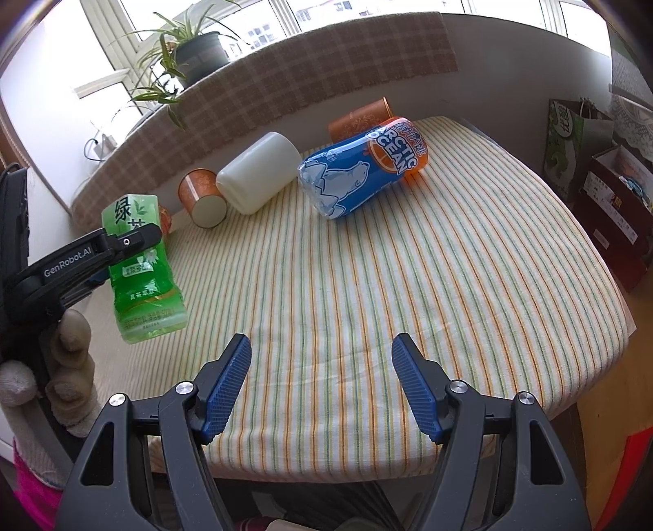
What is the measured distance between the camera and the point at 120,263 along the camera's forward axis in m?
0.144

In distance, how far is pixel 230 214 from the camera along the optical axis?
33.0 cm

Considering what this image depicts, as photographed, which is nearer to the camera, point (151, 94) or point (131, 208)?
point (131, 208)

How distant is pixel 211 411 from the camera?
6.3cm

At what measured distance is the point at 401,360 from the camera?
0.312 feet

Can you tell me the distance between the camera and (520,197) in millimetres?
178

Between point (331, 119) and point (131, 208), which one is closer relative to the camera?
point (131, 208)

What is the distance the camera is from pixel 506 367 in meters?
0.113

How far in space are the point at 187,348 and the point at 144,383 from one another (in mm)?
76

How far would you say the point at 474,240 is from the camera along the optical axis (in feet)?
0.571

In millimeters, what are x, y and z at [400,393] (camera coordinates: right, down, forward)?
(47, 72, 132)

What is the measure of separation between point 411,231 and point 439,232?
0.025 meters

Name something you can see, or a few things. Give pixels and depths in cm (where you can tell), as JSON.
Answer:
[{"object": "paper shopping bag", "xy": [571, 138]}, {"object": "bench", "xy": [408, 266], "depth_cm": 18.3}]

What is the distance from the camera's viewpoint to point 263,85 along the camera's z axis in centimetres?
31.2

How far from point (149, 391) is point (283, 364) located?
0.527ft

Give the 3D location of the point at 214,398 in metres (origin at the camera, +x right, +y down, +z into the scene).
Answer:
(-0.034, 0.040, 0.067)

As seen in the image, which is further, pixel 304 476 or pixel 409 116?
pixel 409 116

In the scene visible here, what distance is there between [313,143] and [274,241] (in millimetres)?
244
